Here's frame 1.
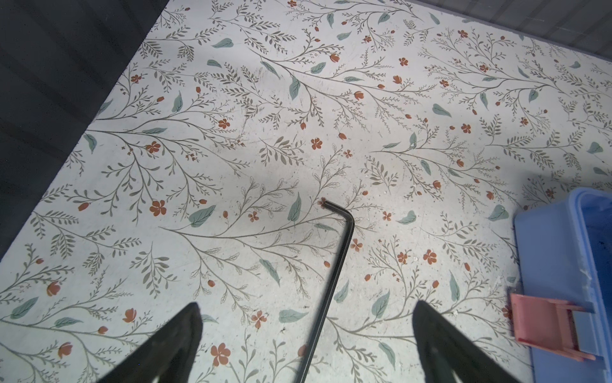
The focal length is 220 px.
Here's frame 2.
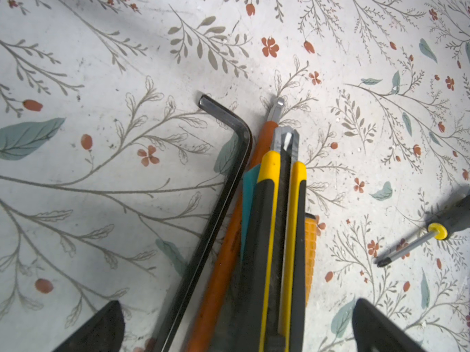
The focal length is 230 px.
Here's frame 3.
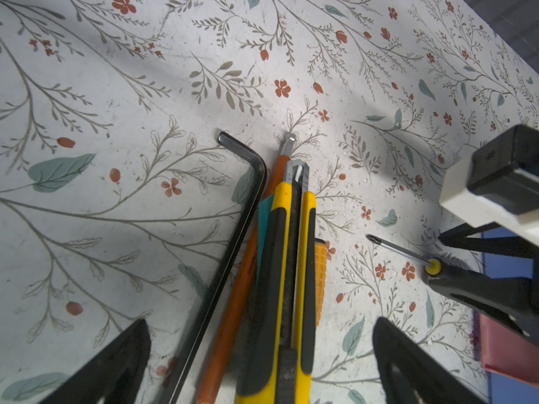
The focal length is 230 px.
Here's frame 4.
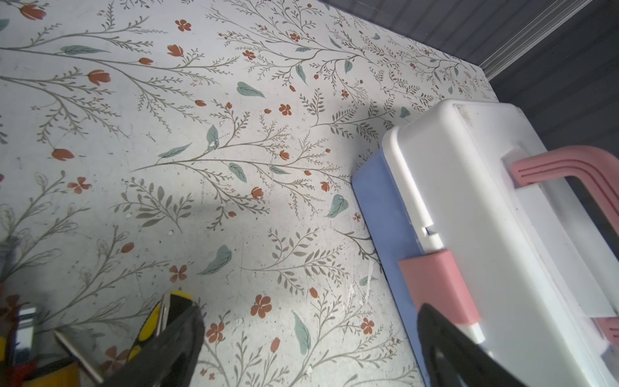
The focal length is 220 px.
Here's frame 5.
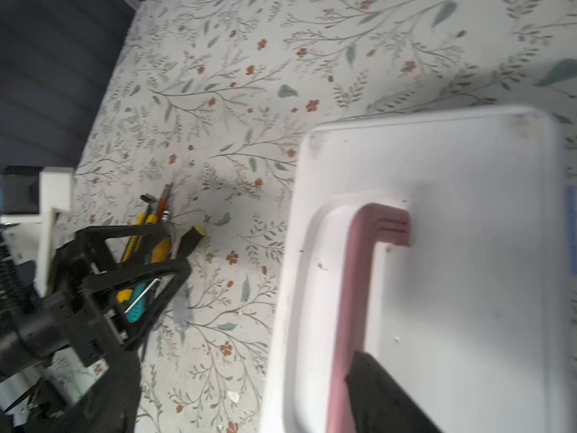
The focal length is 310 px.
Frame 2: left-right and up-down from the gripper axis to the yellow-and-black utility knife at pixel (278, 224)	Right: 2.4 centimetres, up: 0.9 centimetres.
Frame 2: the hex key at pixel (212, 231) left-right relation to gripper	Left.
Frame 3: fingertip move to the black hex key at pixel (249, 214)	Left: 0.7 centimetres, up: 0.6 centimetres, forward: 8.2 centimetres.
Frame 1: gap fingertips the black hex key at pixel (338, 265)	16.4 centimetres.
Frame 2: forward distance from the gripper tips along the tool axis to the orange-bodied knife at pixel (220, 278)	4.0 centimetres.
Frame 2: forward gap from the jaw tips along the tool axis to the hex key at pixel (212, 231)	5.6 centimetres.
